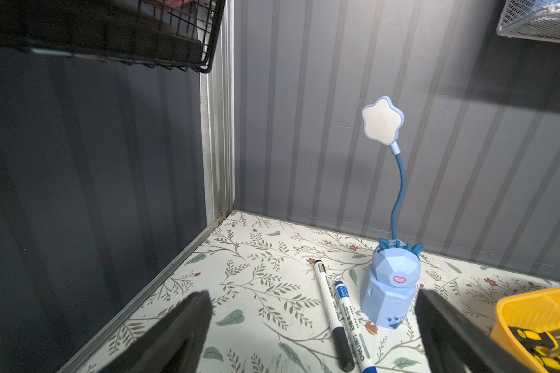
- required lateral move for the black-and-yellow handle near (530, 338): right
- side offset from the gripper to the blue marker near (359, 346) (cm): right by 5.4
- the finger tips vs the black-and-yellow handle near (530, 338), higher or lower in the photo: higher
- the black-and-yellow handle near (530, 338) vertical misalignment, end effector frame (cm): down by 19.3
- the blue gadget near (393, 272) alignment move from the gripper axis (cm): right by 9.7, down by 11.7
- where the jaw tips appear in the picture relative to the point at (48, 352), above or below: above
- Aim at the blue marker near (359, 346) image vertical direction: down
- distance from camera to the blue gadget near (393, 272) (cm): 25.2
